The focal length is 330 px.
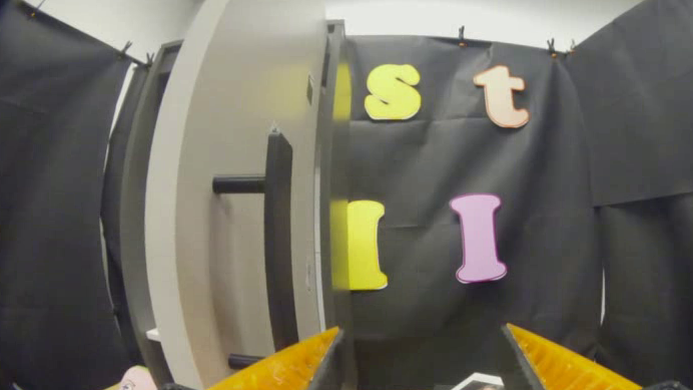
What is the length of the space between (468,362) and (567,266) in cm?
43.3

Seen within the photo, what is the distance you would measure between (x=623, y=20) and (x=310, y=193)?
994mm

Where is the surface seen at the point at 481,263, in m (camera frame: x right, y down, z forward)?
(0.358, 0.210, 0.789)

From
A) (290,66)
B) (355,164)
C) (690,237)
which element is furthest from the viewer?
(355,164)

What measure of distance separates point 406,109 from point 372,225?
1.409 feet

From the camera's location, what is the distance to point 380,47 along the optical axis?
103.5 centimetres

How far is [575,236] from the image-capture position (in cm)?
72.9

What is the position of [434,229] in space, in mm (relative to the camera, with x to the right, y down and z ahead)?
(246, 110, 875)

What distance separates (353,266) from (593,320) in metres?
0.745

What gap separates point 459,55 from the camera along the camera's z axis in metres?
1.001

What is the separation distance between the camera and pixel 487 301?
0.780 metres

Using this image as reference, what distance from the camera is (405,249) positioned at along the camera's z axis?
0.883 metres

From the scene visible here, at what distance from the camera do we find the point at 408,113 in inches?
38.56

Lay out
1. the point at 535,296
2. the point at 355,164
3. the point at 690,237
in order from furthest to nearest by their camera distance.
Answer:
the point at 355,164 > the point at 535,296 > the point at 690,237

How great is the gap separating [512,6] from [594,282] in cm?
125.6

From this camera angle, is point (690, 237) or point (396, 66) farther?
point (396, 66)

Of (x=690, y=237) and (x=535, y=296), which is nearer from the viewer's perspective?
(x=690, y=237)

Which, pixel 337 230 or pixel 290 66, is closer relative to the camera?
pixel 290 66

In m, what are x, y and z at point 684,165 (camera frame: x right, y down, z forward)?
(0.723, -0.089, 0.402)

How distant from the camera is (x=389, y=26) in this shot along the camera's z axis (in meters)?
1.102

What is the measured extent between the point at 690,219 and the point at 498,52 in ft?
2.884

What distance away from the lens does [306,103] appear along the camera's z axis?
368mm

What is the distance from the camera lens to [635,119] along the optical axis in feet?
1.811
